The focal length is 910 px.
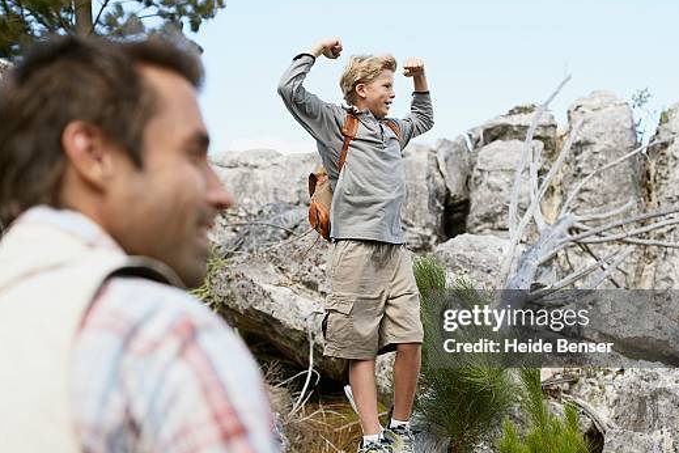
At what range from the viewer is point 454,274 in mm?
5107

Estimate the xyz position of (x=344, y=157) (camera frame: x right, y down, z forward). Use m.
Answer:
(0.02, -0.29, 3.85)

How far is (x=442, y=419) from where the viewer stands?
14.1 ft

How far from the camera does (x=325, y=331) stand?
3888mm

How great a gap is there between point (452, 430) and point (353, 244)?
111cm

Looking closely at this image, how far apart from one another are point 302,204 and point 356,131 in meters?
5.35

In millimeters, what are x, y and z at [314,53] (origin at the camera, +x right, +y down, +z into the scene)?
(-102, -716, 3767)

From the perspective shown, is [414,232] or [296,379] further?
[414,232]

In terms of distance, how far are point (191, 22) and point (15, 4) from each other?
6.51 ft

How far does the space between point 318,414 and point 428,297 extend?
5.75 ft

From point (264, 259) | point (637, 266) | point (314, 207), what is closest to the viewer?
point (314, 207)

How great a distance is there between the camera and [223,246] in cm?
785

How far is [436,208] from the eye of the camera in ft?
32.8

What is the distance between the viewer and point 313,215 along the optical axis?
401 cm

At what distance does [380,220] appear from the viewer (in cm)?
380

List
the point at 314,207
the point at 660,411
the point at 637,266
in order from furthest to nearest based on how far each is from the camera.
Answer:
1. the point at 637,266
2. the point at 660,411
3. the point at 314,207

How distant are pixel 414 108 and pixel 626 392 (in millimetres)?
2196

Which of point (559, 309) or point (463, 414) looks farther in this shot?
point (559, 309)

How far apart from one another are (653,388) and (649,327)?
1137mm

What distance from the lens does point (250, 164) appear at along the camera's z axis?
34.9 feet

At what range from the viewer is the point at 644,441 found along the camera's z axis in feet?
16.0

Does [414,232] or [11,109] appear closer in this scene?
[11,109]

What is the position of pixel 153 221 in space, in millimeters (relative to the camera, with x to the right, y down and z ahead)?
(-157, -4, 770)
